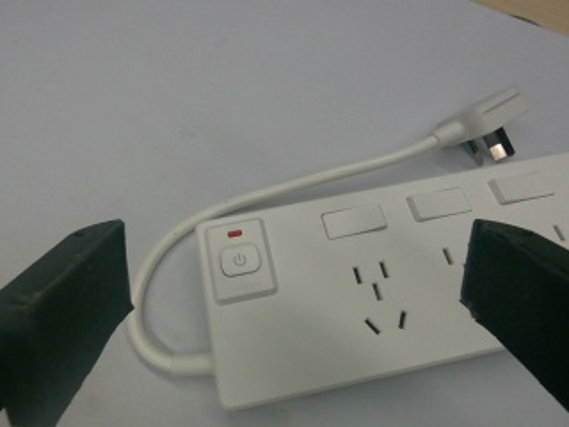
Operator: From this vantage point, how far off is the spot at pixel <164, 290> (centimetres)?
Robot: 19.8
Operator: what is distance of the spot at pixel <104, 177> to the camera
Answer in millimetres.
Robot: 227
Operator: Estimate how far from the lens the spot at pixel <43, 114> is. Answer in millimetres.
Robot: 245
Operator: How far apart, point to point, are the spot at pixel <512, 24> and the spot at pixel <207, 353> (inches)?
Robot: 12.1
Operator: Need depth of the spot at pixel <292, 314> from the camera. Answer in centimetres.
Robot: 17.2
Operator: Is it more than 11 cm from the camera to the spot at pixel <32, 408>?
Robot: no
